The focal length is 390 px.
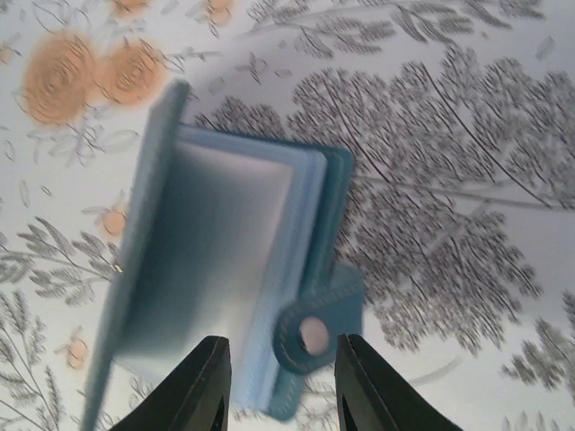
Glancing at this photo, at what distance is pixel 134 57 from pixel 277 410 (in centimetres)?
16.2

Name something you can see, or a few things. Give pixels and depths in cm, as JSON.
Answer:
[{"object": "card holder", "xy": [204, 261], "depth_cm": 15.3}]

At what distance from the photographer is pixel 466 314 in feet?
0.434

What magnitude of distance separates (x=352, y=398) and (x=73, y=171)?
6.39 inches

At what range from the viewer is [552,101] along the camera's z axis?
0.130 m

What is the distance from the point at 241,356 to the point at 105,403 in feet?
0.242

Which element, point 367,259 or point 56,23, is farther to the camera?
point 56,23

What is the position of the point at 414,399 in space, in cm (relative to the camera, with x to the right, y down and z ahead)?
(2.0, 2.9, 6.1)

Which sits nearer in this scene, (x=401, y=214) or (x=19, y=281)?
(x=401, y=214)

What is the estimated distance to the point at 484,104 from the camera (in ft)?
0.443

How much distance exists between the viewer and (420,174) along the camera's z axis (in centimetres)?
13.9

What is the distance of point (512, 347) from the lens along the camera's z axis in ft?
0.421

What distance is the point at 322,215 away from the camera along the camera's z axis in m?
0.140

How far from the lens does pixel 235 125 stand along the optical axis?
15.9cm

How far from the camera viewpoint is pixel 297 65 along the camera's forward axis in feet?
0.503

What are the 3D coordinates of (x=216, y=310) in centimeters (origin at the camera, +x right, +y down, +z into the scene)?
(-2.8, 3.7, 15.1)

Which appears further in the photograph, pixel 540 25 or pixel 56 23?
pixel 56 23

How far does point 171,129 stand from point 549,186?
142 millimetres
